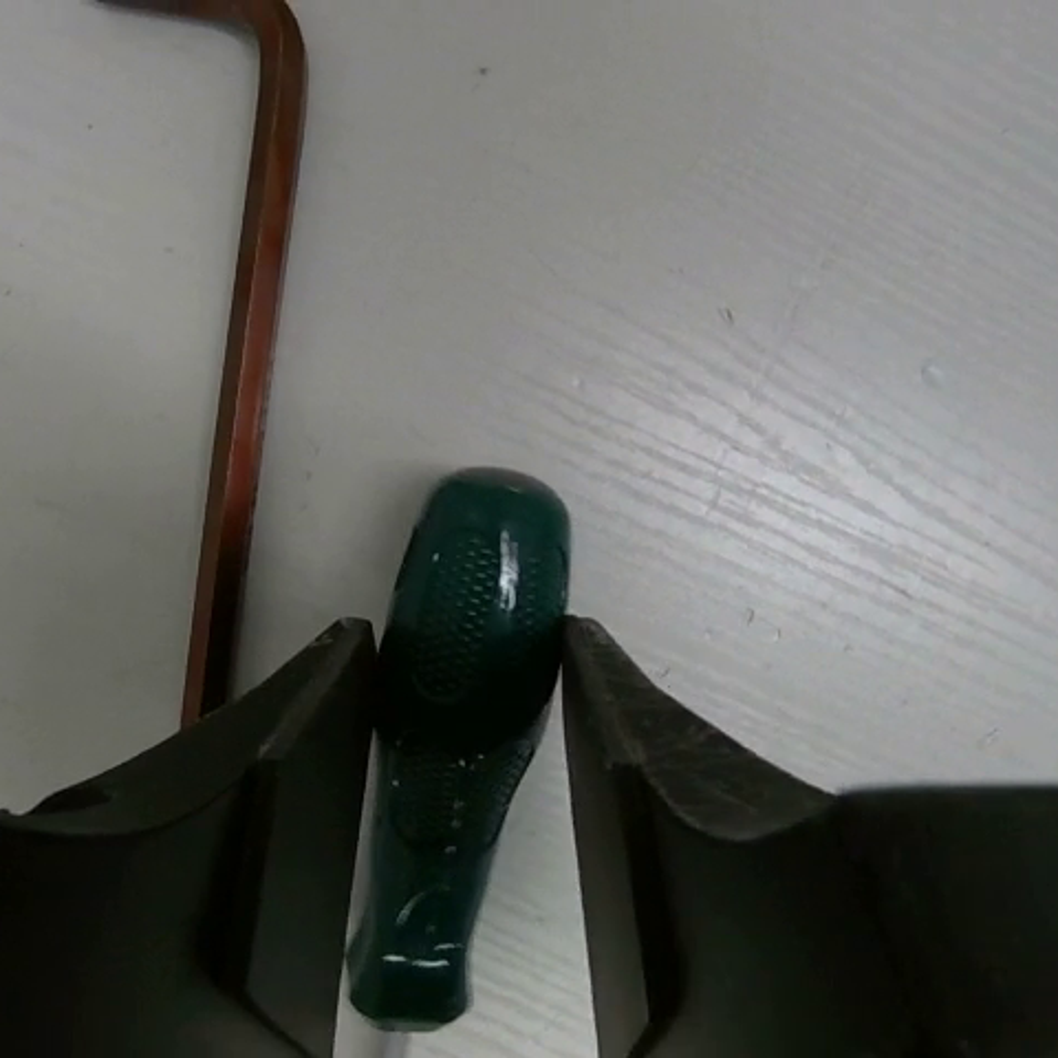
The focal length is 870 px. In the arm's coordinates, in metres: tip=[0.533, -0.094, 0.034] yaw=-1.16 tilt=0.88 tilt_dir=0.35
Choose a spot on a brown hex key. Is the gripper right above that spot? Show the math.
Brown hex key: pixel (274, 109)
Going straight down, the gripper lands at: (464, 635)
Error right in the picture ≈ -0.031 m
Error up in the picture ≈ 0.091 m
Picture right, in the arm's axes = (cos(yaw), sin(yaw)) = (cos(-1.16), sin(-1.16)) = (0.399, -0.917)
Picture up, in the arm's axes = (-sin(yaw), cos(yaw)) = (0.917, 0.399)
Move = error right × picture right + error up × picture up = -0.031 × (0.399, -0.917) + 0.091 × (0.917, 0.399) = (0.071, 0.065) m
Goal = tip + move = (0.533, -0.094) + (0.071, 0.065) = (0.604, -0.029) m
Length of the move = √(0.071² + 0.065²) = 0.096 m
Lined up (within 0.02 m)? 0.096 ≥ 0.02, so no
